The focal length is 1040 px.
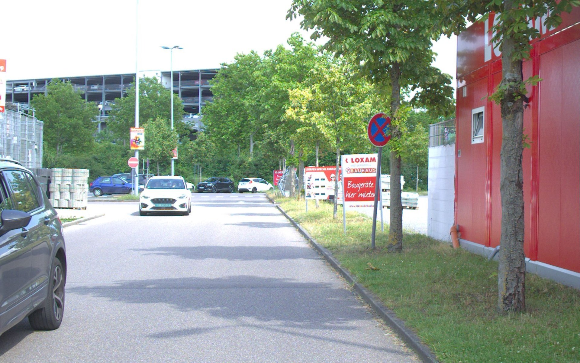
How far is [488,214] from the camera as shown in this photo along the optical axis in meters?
15.8

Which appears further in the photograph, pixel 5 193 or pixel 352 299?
pixel 352 299

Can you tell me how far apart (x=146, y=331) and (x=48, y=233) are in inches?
55.9

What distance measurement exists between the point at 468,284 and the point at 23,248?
5.70 meters

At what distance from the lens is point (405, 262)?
49.8 ft

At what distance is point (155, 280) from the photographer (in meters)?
14.9

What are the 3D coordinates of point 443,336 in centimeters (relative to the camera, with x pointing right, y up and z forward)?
(136, -137, 903)

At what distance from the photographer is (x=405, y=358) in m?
8.74

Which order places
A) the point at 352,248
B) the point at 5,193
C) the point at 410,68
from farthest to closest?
the point at 352,248 > the point at 410,68 > the point at 5,193

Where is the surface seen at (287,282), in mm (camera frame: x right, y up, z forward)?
(-6, -1464, 14533)

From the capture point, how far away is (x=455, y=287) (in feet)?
39.5

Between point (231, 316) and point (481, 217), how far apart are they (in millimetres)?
6358

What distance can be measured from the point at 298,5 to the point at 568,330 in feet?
30.3

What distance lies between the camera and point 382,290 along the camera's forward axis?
41.4 ft

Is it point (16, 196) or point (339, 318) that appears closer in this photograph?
point (16, 196)

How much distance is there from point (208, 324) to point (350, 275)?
481 centimetres

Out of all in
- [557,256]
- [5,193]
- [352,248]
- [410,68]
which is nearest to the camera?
[5,193]

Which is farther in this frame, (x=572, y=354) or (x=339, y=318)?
(x=339, y=318)

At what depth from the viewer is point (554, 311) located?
379 inches

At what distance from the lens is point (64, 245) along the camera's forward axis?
10.1 meters

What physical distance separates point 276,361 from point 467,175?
9538 millimetres

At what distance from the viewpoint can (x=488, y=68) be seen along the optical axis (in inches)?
623

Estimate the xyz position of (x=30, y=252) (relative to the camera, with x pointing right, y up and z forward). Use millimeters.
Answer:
(-2142, -619, 8611)
